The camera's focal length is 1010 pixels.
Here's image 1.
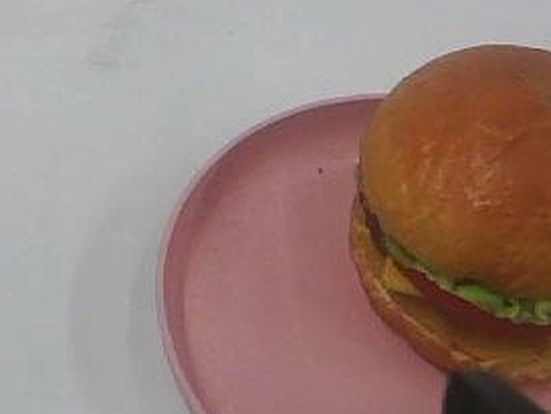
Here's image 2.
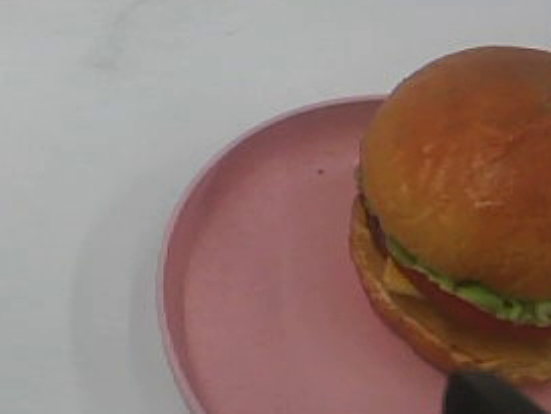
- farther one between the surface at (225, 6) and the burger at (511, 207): the surface at (225, 6)
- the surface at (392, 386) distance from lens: 39.6 cm
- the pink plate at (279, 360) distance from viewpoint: 39.6 cm
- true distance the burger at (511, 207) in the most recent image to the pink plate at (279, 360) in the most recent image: 10.9 cm
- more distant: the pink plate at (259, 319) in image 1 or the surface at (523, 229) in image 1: the pink plate at (259, 319) in image 1
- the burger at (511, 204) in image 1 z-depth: 34.6 cm
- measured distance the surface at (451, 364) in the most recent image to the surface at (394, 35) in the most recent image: 20.1 cm
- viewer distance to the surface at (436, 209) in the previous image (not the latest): 35.0 cm
